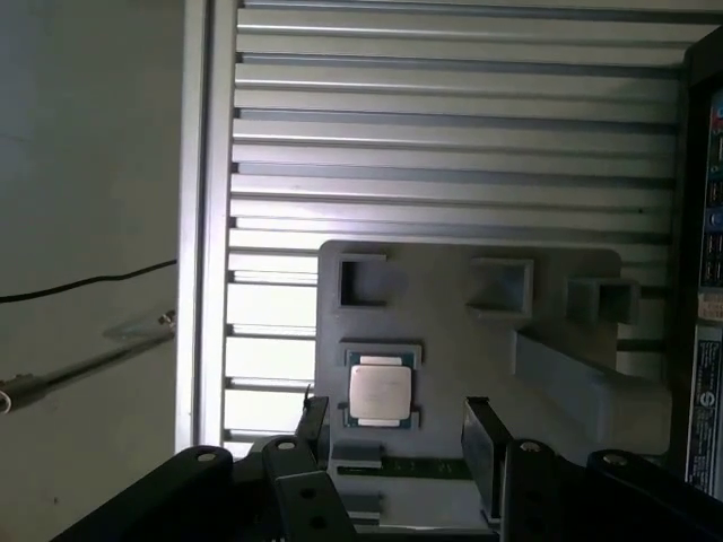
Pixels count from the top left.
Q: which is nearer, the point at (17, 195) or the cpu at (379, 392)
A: the cpu at (379, 392)
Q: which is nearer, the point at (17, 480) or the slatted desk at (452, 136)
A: the slatted desk at (452, 136)
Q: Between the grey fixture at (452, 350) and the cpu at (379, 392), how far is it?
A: 6.1 centimetres
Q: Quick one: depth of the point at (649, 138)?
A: 31.9 centimetres
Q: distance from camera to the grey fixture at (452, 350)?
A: 32.1 centimetres
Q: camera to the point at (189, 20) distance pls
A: 32.3 centimetres
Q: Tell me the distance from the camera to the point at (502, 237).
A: 32.4 centimetres
